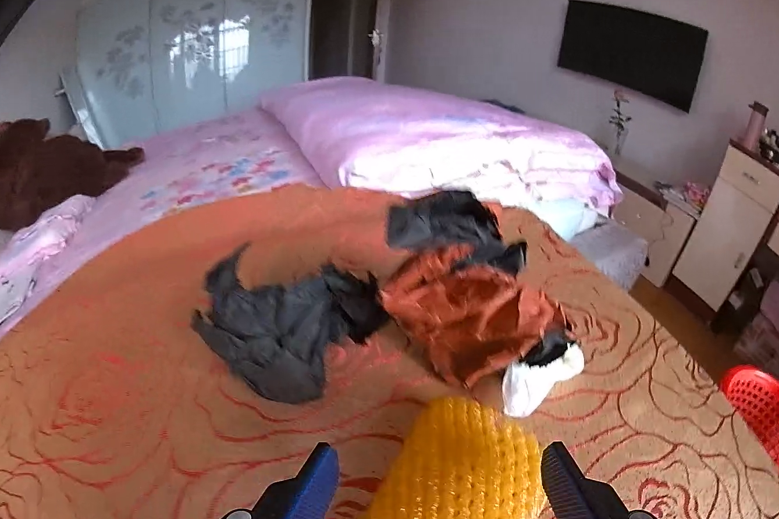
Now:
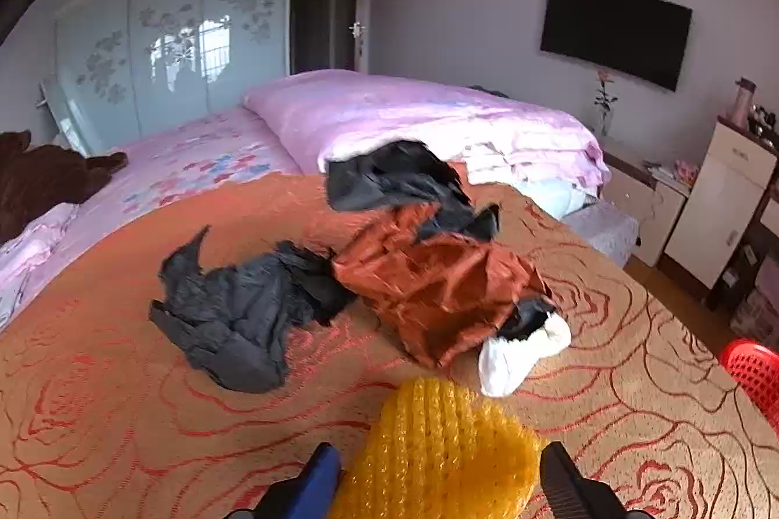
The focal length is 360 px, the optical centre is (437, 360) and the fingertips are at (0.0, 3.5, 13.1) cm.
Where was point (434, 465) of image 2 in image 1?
[462, 476]
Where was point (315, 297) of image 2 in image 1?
[351, 316]
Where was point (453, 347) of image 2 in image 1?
[480, 369]
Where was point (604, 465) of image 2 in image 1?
[609, 481]
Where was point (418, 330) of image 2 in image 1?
[446, 351]
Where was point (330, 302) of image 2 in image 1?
[363, 321]
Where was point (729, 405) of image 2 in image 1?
[726, 429]
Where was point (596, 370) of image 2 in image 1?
[605, 394]
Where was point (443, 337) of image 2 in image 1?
[469, 360]
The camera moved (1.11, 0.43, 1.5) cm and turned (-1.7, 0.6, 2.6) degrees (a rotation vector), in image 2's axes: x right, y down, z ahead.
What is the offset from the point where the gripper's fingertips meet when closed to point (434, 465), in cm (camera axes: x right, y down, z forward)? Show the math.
Match in image 1: (462, 476)
Lens distortion: small
With the camera's turn undone = (462, 476) rotated by (1.7, -0.6, -2.6) degrees = (463, 463)
Disparity in x = 463 - 434 = 29 px
Pixels from centre = 463 - 437 = 26 px
Depth = (focal length · move right - pixels from centre · move ahead) / disparity = (360 · 1.11 - 26 · 1.5) / 29 = (399.6 - 39) / 29 = 360.6 / 29 = 12.4 cm
Right of the camera = (x - centre x) · depth / focal length = (434 - 437) · 12.4 / 360 = -0.1 cm
Down from the camera = (y - centre y) · depth / focal length = (465 - 360) · 12.4 / 360 = 3.6 cm
From the fingertips = (right, down, depth) - fingertips = (-0.1, 3.6, 12.4) - (0.0, 3.5, 13.1) = (-0.1, 0.1, -0.7) cm
Between the fingers? yes
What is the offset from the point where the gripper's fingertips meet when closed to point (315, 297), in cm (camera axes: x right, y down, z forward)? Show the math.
Match in image 1: (351, 316)
Lens distortion: too large to triangulate
Depth by eye ≈ 15.6 cm
Right of the camera ≈ -5.6 cm
Down from the camera ≈ -2.9 cm
From the fingertips = (right, down, depth) - fingertips = (-5.6, -2.9, 15.6) - (0.0, 3.5, 13.1) = (-5.6, -6.4, 2.5) cm
Between the fingers? no
